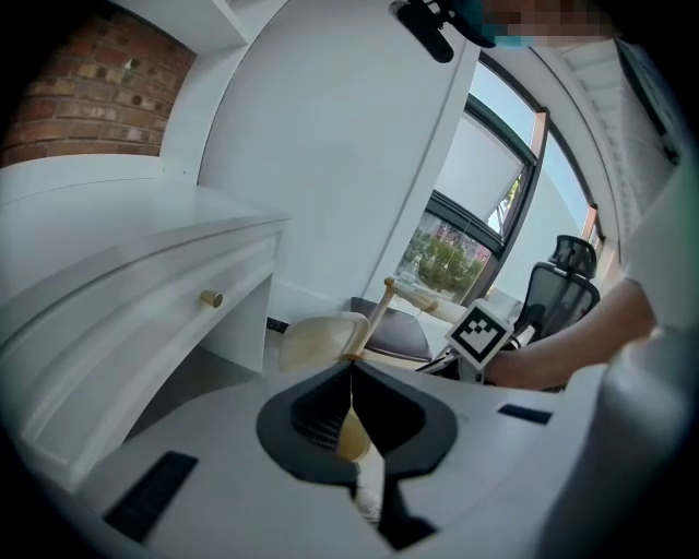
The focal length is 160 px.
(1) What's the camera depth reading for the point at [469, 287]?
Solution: Approximately 124.3 cm
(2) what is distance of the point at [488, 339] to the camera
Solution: Approximately 15.4 cm
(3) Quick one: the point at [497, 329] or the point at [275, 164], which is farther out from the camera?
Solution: The point at [275, 164]
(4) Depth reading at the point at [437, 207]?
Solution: Approximately 94.8 cm
